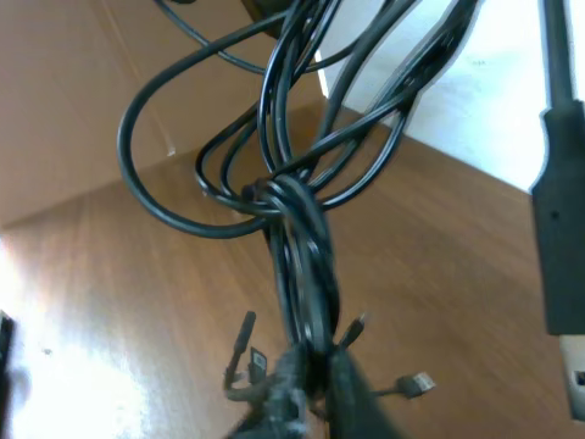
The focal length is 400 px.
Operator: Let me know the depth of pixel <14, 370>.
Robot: 53.4 cm
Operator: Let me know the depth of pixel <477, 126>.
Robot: 60.3 cm
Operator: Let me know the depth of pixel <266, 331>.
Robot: 47.9 cm
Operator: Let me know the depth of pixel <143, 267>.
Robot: 64.2 cm
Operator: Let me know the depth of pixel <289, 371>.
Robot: 7.7 cm
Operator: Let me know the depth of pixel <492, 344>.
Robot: 38.9 cm
